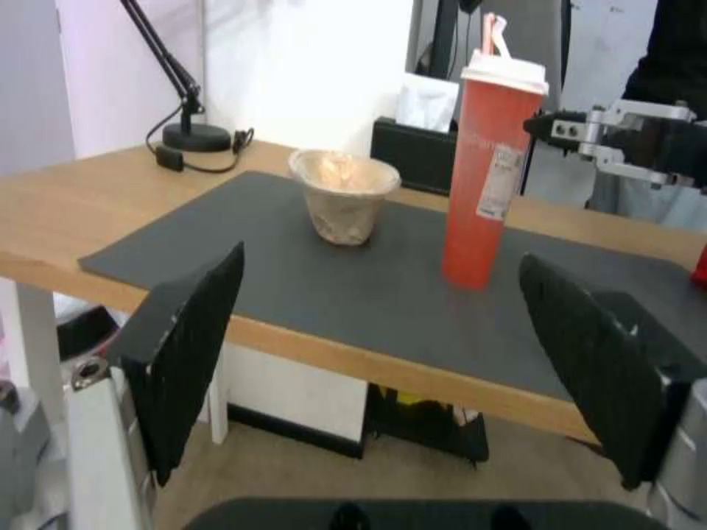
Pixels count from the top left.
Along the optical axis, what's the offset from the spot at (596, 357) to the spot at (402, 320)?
It's 25.5 centimeters deeper.

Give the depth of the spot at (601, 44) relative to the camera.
I'd estimate 255.7 centimeters.

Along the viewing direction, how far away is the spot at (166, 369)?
8.3 centimeters.

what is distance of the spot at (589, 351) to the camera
I'd say 9.4 centimeters.

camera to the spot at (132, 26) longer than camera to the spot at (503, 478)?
no

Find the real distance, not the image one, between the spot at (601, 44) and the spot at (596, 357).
I get 325.6 centimeters.

